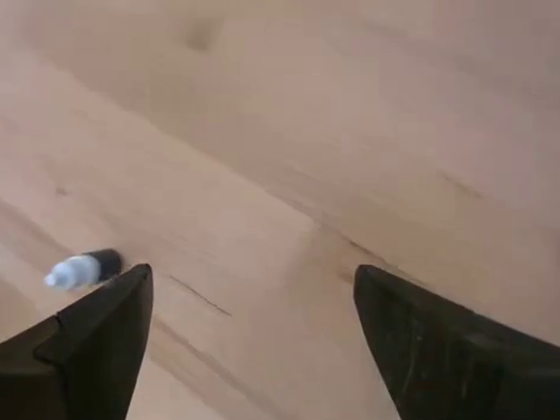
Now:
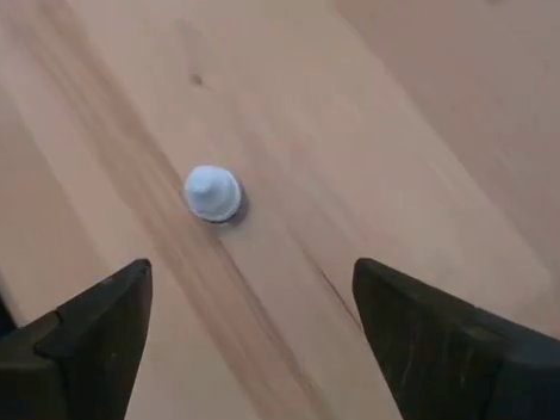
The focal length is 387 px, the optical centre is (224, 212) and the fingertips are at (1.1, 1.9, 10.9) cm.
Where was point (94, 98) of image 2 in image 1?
[13, 229]
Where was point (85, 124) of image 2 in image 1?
[16, 248]
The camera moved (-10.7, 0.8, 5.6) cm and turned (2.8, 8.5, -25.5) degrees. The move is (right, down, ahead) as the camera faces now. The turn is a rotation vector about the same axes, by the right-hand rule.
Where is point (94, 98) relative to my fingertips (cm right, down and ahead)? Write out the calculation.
Same point in image 1: (13, 229)
Lens distortion: small
Corrected for the turn = (13, 229) rotated by (-2.8, -8.5, 25.5) degrees = (-55, 135)
Disparity in x = -55 − 94 = -149 px
Pixels from centre = -55 − 224 = -279 px
Depth = (focal length × move right − pixels from centre × move ahead) / disparity = (387 × (-10.7) − (-279) × 5.6) / (-149) = (-4140.9 − (-1562.4)) / (-149) = -2578.5 / (-149) = 17.3 cm
Right of the camera = (x − centre x) × depth / focal length = (94 − 224) × 17.3 / 387 = -5.8 cm
Down from the camera = (y − centre y) × depth / focal length = (98 − 212) × 17.3 / 387 = -5.1 cm
From the fingertips = (right, down, depth) − fingertips = (-5.8, -5.1, 17.3) − (1.1, 1.9, 10.9) = (-6.9, -7.0, 6.4) cm
If I closed now, would that point be between the fingertips? no
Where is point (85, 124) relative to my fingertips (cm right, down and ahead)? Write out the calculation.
Same point in image 1: (16, 248)
Lens distortion: small
Corrected for the turn = (16, 248) rotated by (-2.8, -8.5, 25.5) degrees = (-62, 155)
Disparity in x = -62 − 85 = -147 px
Pixels from centre = -62 − 224 = -286 px
Depth = (focal length × move right − pixels from centre × move ahead) / disparity = (387 × (-10.7) − (-286) × 5.6) / (-147) = (-4140.9 − (-1601.6)) / (-147) = -2539.3 / (-147) = 17.3 cm
Right of the camera = (x − centre x) × depth / focal length = (85 − 224) × 17.3 / 387 = -6.2 cm
Down from the camera = (y − centre y) × depth / focal length = (124 − 212) × 17.3 / 387 = -3.9 cm
From the fingertips = (right, down, depth) − fingertips = (-6.2, -3.9, 17.3) − (1.1, 1.9, 10.9) = (-7.3, -5.8, 6.4) cm
If I closed now, would that point be between the fingertips? no
